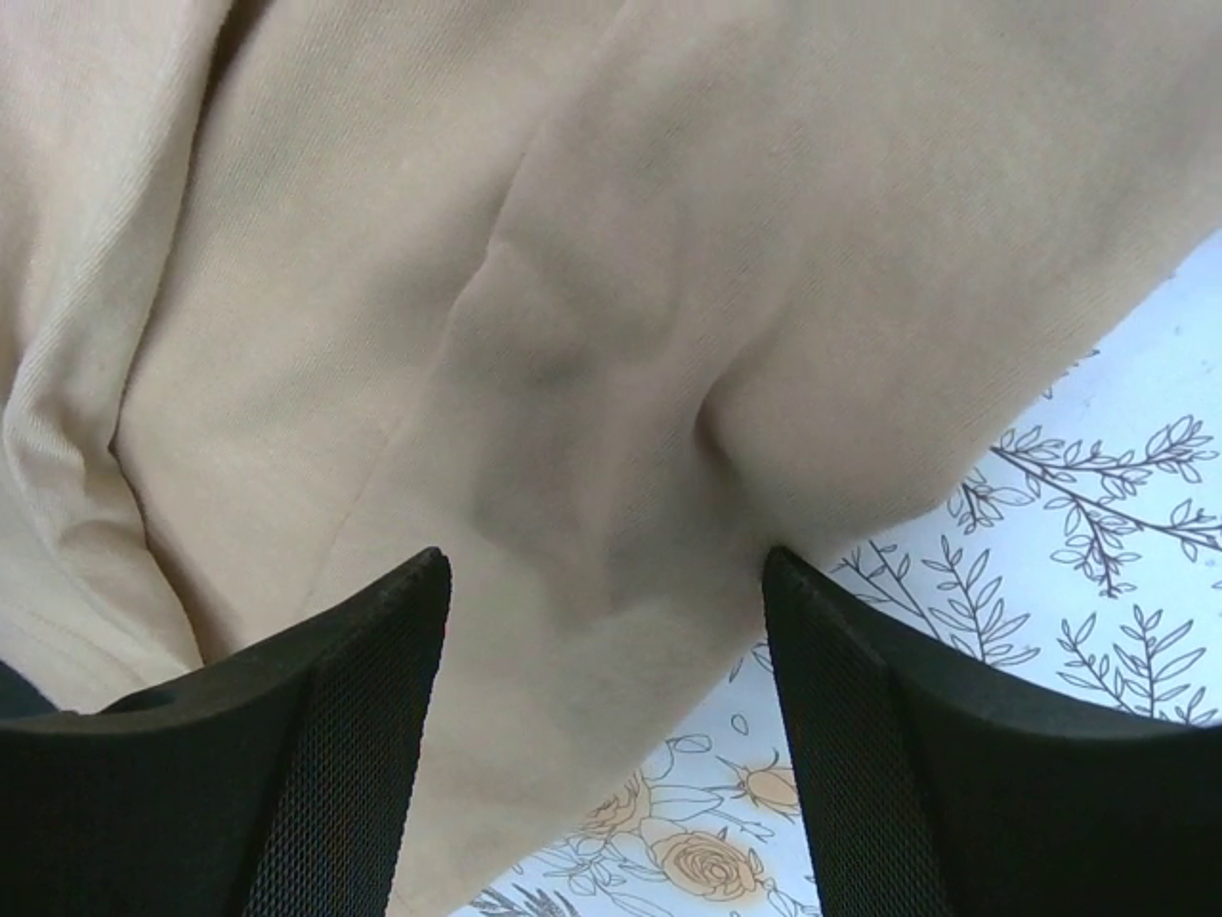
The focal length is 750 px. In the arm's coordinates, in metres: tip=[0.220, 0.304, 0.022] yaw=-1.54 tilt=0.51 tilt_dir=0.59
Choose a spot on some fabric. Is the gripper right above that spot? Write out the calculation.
Fabric: at (602, 564)
Going straight down, the gripper lands at: (615, 544)
Error right in the picture: about -0.004 m
Error up in the picture: about -0.006 m
Picture right, in the arm's axes = (cos(yaw), sin(yaw)) = (cos(-1.54), sin(-1.54)) = (0.031, -1.000)
Picture up, in the arm's axes = (-sin(yaw), cos(yaw)) = (1.000, 0.031)
Move = error right * picture right + error up * picture up = -0.004 * (0.031, -1.000) + (-0.006) * (1.000, 0.031) = (-0.006, 0.004) m
Target = tip + move = (0.220, 0.304) + (-0.006, 0.004) = (0.214, 0.308) m
Distance to move = sqrt((-0.006)^2 + 0.004^2) = 0.007 m
Lined up (within 0.02 m)? 0.007 < 0.02, so yes
